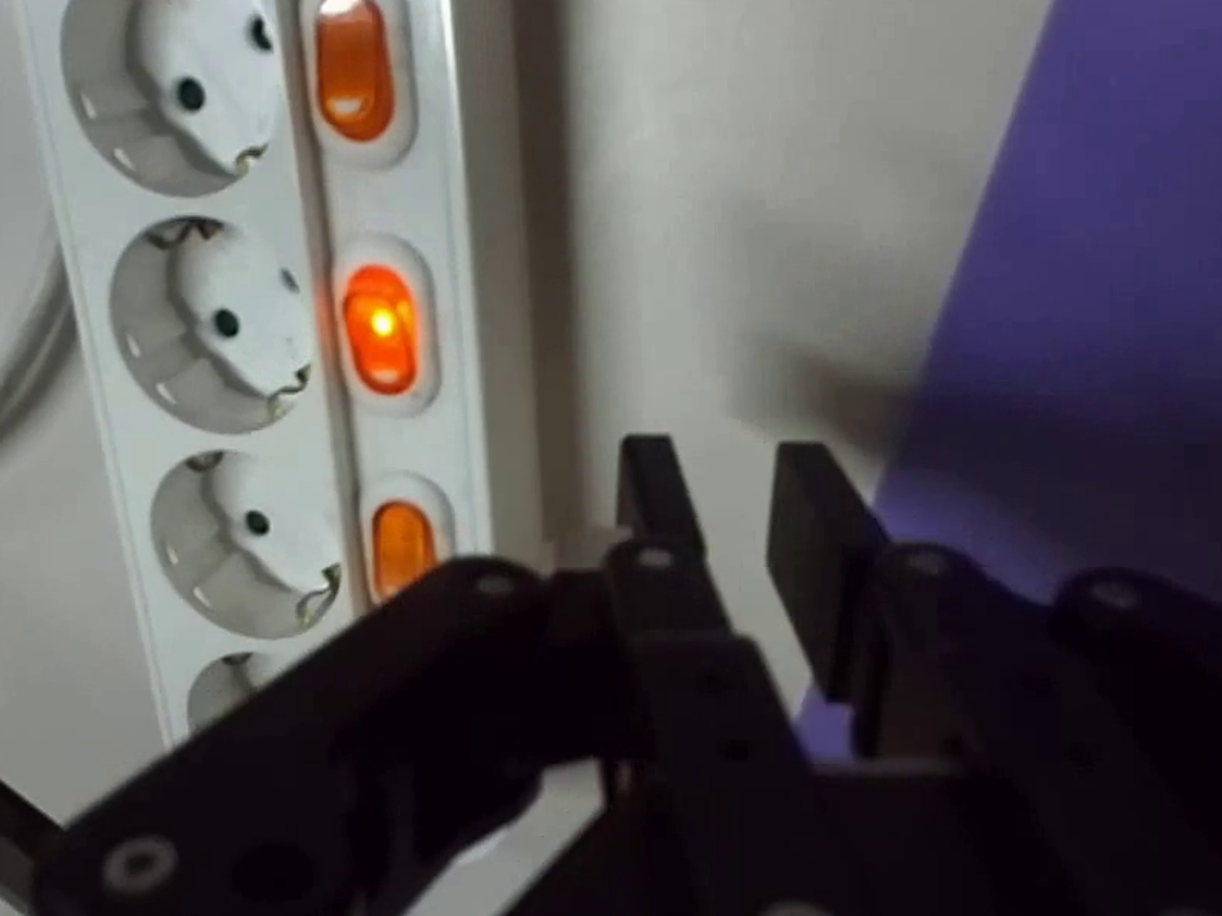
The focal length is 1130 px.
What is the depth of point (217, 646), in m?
0.215
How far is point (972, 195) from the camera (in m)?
0.188
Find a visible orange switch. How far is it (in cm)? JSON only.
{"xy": [352, 34], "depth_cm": 16.6}
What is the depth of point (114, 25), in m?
0.183
